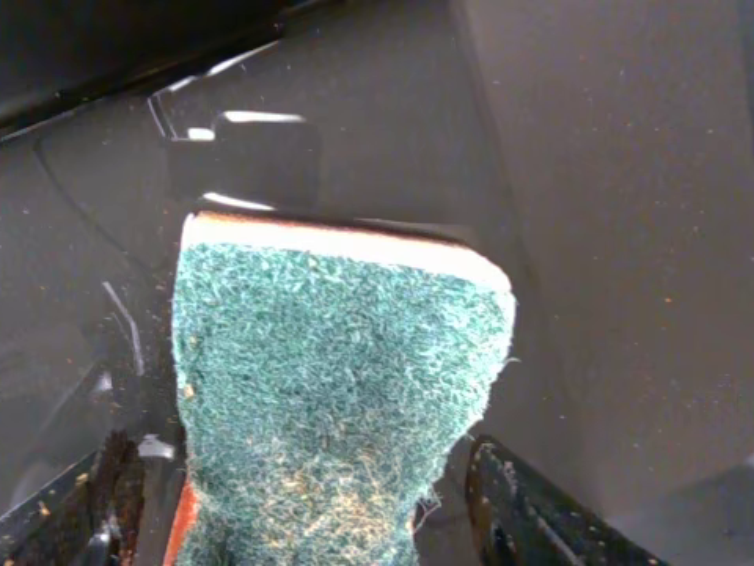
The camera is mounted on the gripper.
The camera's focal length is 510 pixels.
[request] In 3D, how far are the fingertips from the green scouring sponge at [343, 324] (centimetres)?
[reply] 3.1
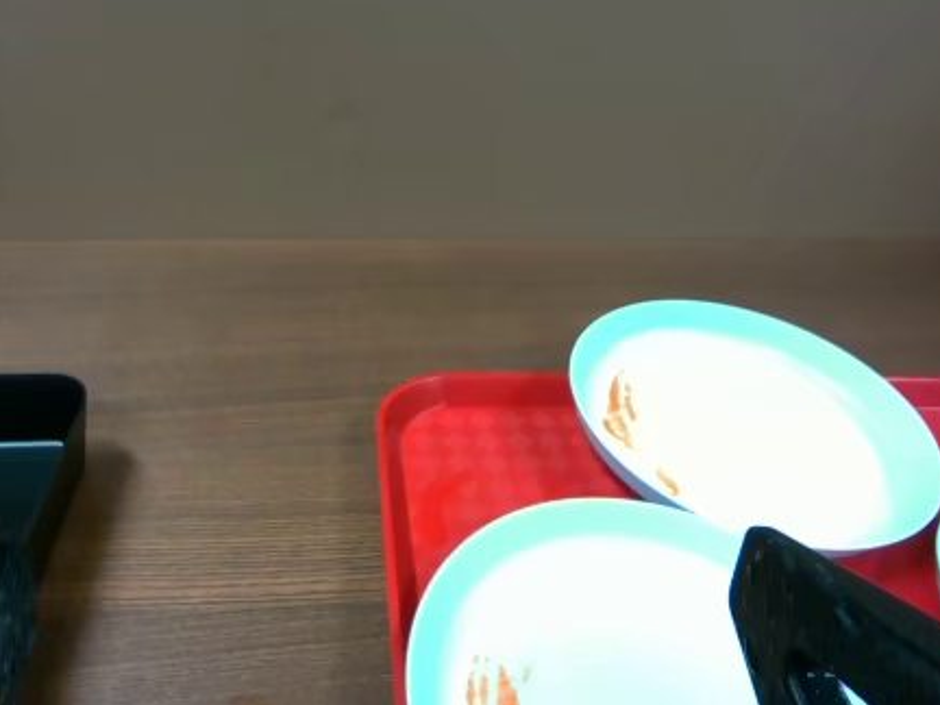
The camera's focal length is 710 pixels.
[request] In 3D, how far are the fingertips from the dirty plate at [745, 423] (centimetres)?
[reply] 37.3
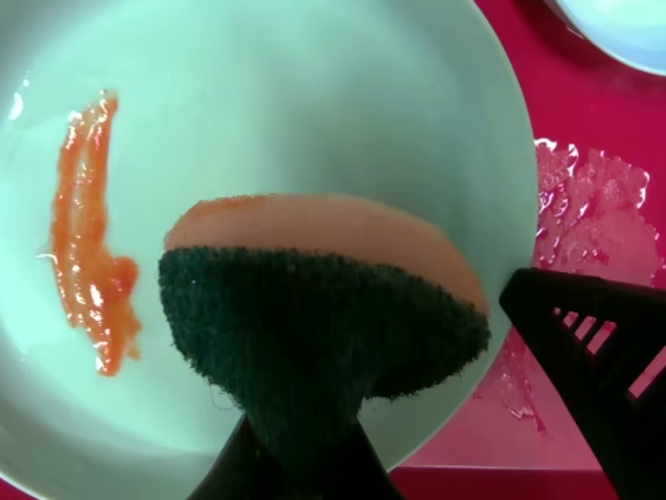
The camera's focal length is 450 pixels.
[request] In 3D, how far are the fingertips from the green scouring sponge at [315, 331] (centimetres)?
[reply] 3.4
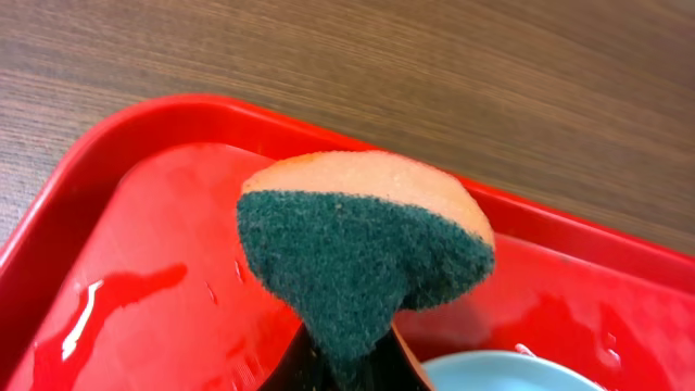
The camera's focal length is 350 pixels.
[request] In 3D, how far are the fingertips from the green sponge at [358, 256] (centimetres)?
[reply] 3.5
